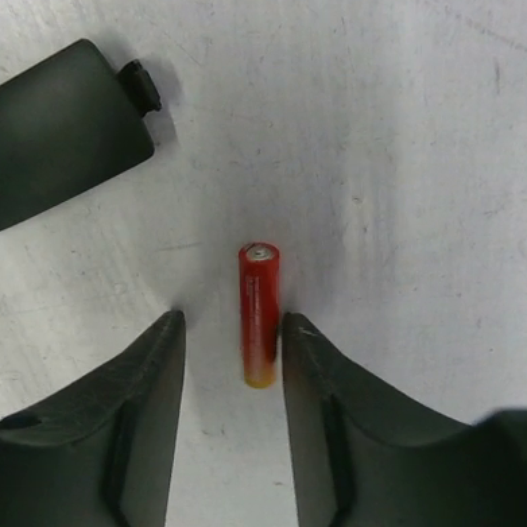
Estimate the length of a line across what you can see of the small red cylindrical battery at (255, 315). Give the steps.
True span ≈ 1.0 cm
Opposite edges: (241, 315), (279, 315)
Span in pixels = 279 − 241 = 38 px
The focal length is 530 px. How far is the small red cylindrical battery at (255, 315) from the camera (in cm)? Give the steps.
Depth = focal length × true span / span in pixels = 530 × 1.0 / 38 = 13.9 cm
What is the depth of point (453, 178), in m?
0.124
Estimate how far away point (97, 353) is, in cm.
15.6
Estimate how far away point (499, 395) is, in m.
0.162
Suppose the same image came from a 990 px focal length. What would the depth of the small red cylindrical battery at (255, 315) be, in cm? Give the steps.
Depth = focal length × true span / span in pixels = 990 × 1.0 / 38 = 26.1 cm
